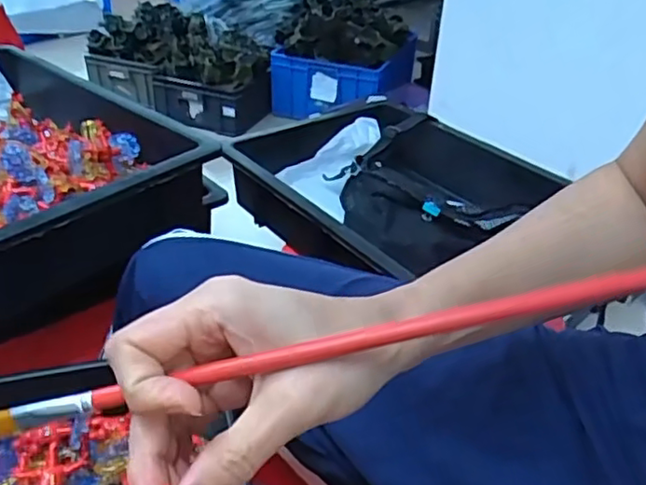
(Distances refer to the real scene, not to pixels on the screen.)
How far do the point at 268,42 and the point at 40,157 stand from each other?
85.12 inches

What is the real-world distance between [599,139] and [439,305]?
1671 mm

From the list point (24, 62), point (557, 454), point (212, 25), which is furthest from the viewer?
point (212, 25)

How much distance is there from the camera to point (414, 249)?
718 millimetres

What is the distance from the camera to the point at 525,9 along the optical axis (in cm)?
162.8

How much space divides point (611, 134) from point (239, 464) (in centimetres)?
176.8

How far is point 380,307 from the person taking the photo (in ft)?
0.856

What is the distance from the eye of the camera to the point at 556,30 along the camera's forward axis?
166.6 centimetres

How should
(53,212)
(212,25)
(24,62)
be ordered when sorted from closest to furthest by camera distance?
(53,212), (24,62), (212,25)

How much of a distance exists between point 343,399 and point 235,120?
210.1 centimetres

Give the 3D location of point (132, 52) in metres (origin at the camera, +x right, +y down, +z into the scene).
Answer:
(-0.774, -0.772, 2.527)

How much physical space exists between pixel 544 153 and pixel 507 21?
1.216 ft

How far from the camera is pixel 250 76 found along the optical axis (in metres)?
2.194

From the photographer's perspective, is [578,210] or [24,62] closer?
[578,210]

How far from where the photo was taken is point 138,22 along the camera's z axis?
249.4cm

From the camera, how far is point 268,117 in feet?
7.748

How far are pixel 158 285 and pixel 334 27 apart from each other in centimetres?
185.9

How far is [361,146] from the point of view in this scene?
0.962m

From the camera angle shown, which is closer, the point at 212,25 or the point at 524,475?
the point at 524,475

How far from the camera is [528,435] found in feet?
1.417

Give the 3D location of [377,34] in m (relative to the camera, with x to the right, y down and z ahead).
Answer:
(0.192, -0.740, 2.241)

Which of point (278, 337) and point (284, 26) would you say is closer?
point (278, 337)

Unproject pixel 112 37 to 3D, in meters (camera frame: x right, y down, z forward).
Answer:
(-0.858, -0.833, 2.527)
